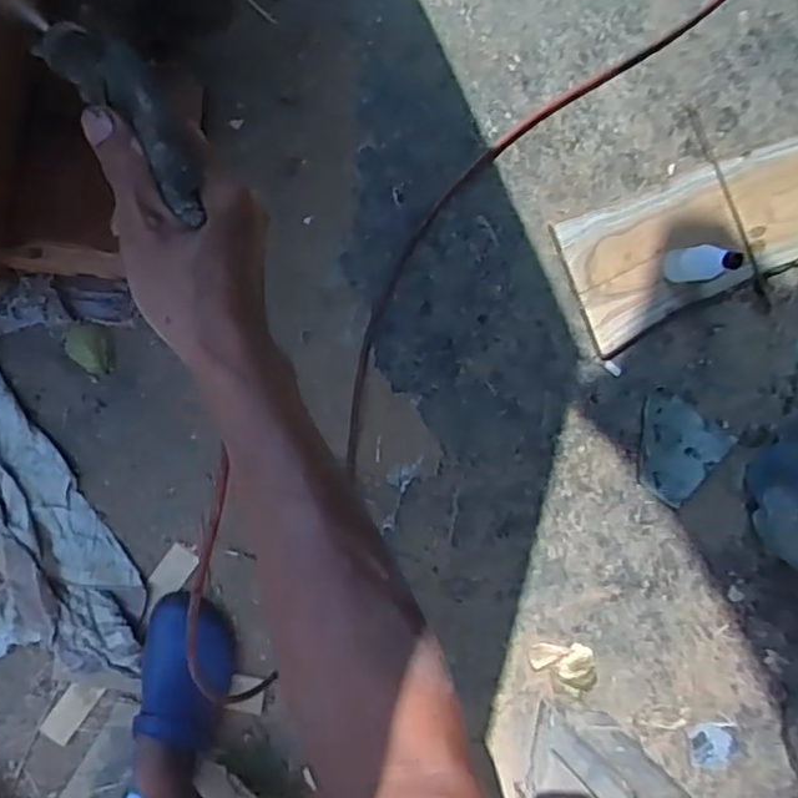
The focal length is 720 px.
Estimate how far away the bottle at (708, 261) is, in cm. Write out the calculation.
Endpoints: (662, 268), (744, 258)
Actual span: about 10.4 cm
Span in pixels = sqrt((744 - 662)^2 + (268 - 258)^2) = 83 px
Depth = focal length * actual span / span in pixels = 720 * 10.4 / 83 = 90.2 cm
